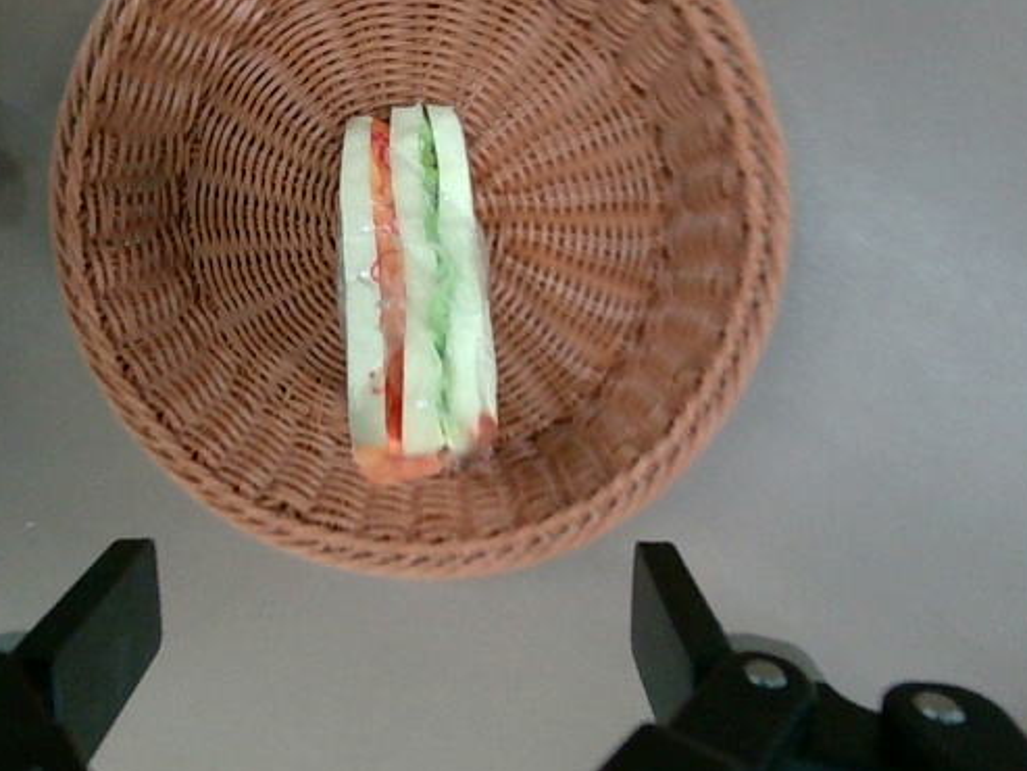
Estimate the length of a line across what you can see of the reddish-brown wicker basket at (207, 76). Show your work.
True span ≈ 29.2 cm
Opposite edges: (51, 205), (788, 205)
Apparent span = 788 - 51 = 737 px
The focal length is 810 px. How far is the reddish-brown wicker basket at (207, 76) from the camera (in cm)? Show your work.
Distance = focal length * true span / apparent span = 810 * 29.2 / 737 = 32.1 cm
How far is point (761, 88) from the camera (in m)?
0.29
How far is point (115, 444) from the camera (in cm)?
40.5
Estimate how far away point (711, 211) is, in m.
0.32
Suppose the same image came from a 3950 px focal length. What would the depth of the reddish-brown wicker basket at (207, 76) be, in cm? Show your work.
Distance = focal length * true span / apparent span = 3950 * 29.2 / 737 = 156.5 cm
